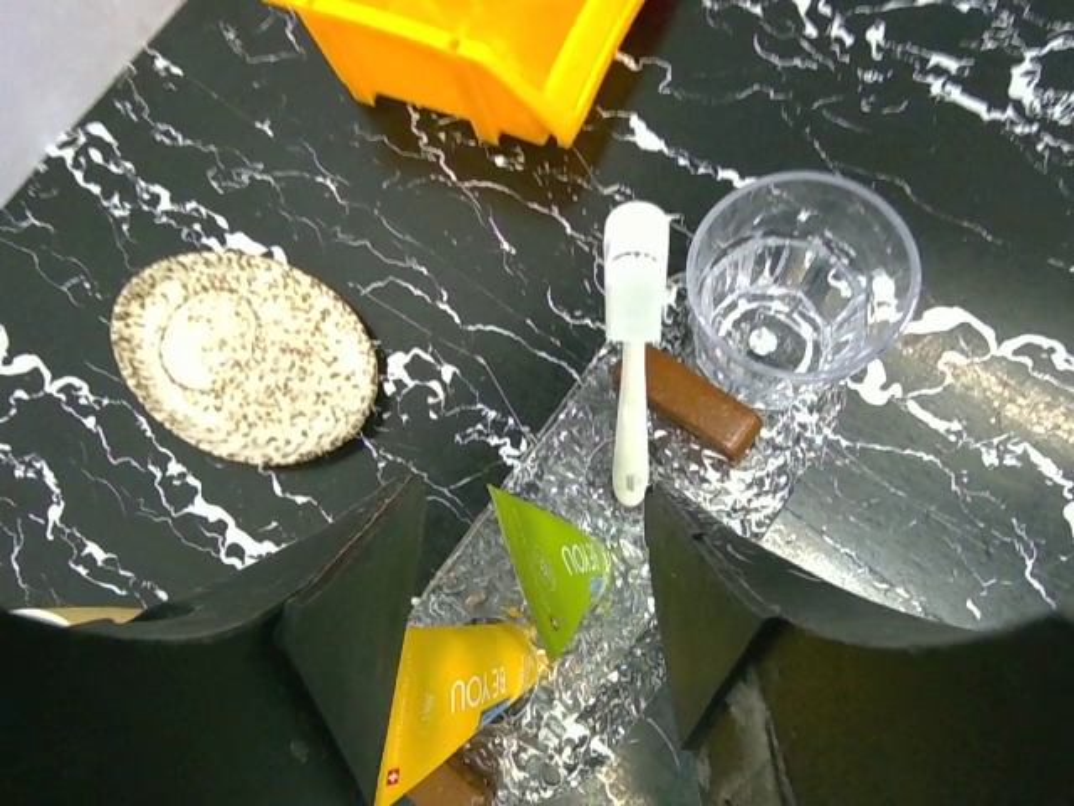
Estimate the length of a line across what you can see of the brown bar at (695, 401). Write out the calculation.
Real size ≈ 2.1 cm
Endpoints: (678, 427), (709, 381)
Size in the image = sqrt((709 - 678)^2 + (427 - 381)^2) = 55 px
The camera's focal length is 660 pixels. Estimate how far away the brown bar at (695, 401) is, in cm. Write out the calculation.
Distance from the camera = focal length * real size / size in the image = 660 * 2.1 / 55 = 25.2 cm
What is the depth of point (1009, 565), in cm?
29.0
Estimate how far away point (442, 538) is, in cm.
34.0
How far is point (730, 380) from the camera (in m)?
0.28
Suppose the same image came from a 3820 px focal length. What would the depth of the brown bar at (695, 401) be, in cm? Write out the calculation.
Distance from the camera = focal length * real size / size in the image = 3820 * 2.1 / 55 = 145.9 cm
